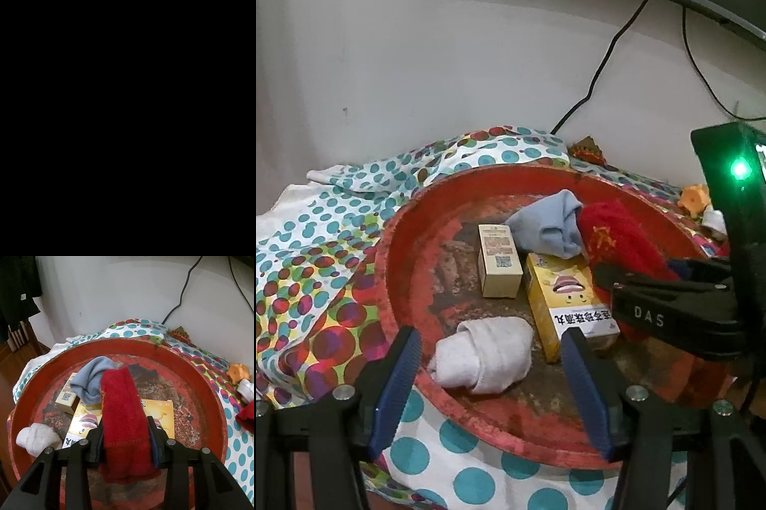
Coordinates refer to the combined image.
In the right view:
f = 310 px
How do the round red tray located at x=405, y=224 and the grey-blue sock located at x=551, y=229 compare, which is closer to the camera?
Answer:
the grey-blue sock
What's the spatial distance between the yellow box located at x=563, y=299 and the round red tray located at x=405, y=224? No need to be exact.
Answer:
0.15 metres
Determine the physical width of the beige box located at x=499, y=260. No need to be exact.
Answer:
0.03 metres
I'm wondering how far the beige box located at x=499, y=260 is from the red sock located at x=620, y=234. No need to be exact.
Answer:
0.10 metres
